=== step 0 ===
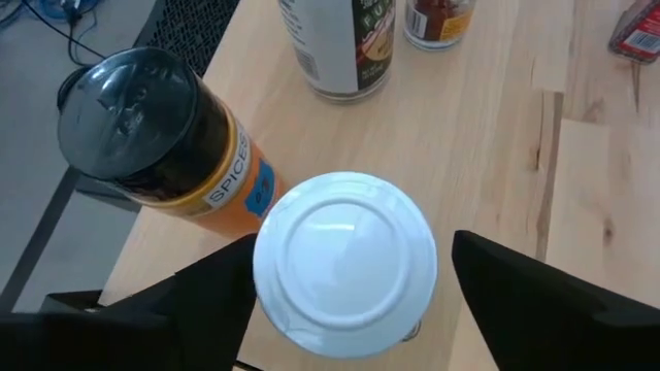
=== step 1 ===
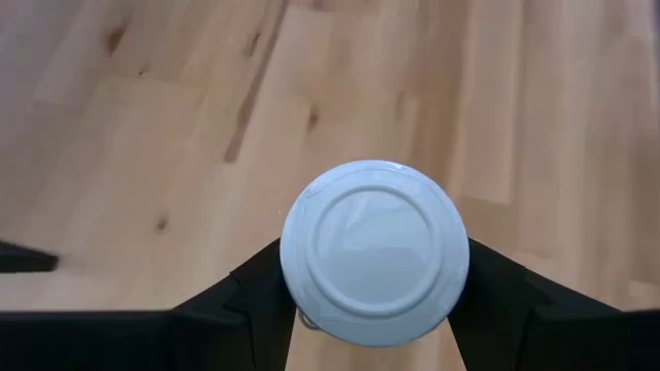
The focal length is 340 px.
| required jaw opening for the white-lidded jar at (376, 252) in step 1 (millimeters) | 44 |
